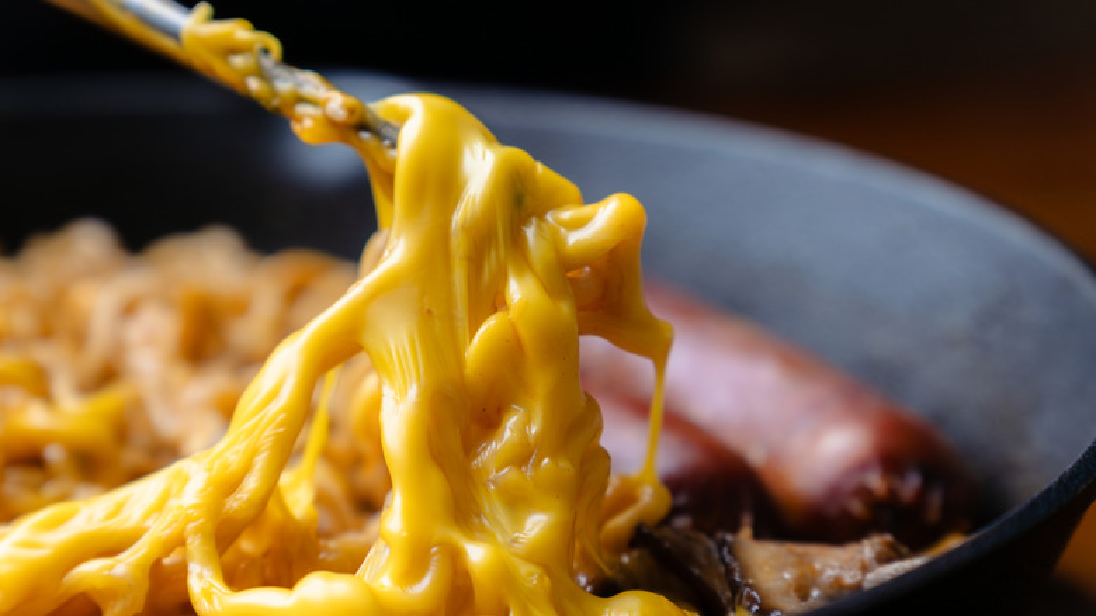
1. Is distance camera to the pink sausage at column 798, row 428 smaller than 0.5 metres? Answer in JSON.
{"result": true}
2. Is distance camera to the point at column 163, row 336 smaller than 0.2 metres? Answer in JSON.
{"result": false}
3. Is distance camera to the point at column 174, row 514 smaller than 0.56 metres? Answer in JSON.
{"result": true}
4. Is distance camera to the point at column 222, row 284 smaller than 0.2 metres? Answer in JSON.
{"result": false}
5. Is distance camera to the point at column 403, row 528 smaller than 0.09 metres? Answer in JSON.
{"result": false}
